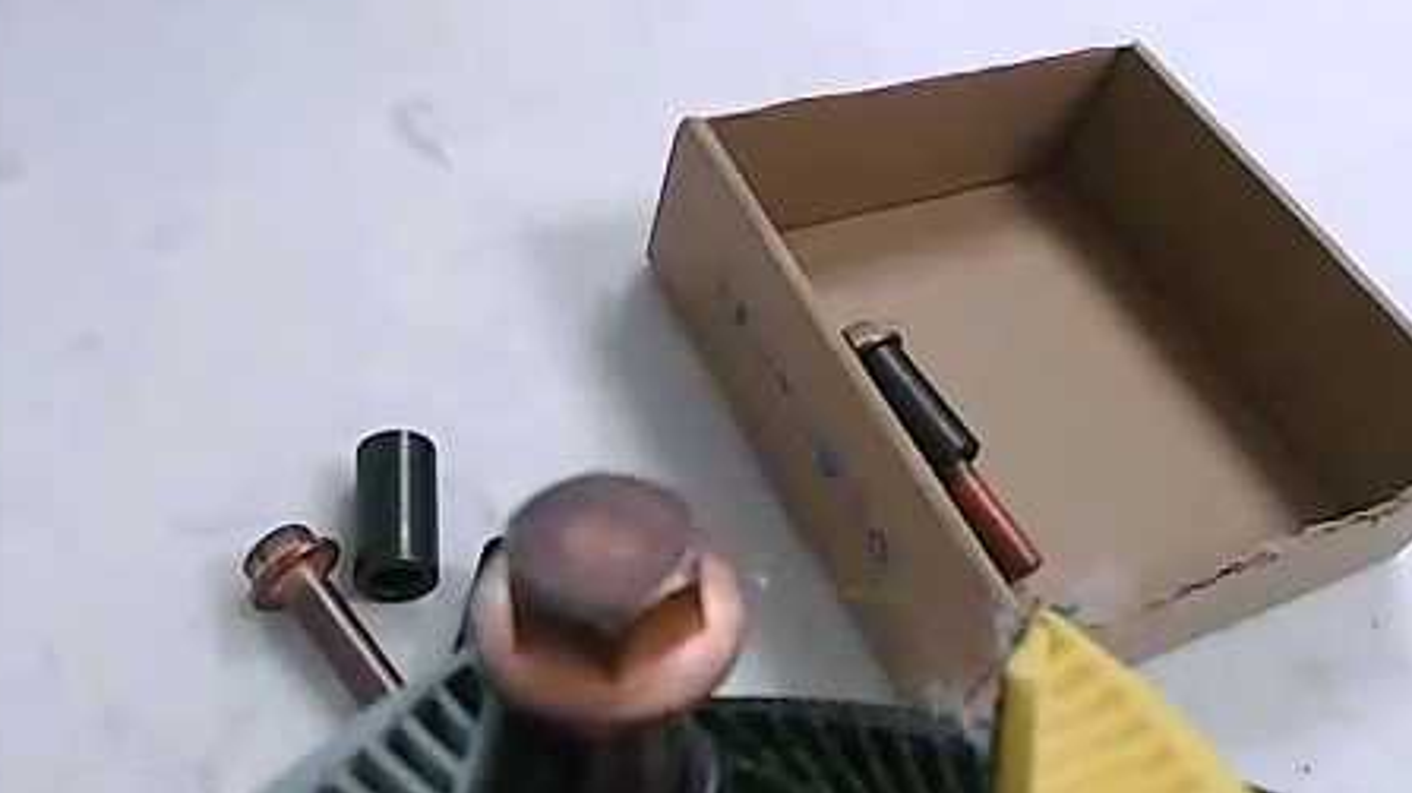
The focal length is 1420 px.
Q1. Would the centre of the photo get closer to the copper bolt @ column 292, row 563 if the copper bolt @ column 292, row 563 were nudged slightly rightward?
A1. yes

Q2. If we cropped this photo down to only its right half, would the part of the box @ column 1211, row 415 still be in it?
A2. yes

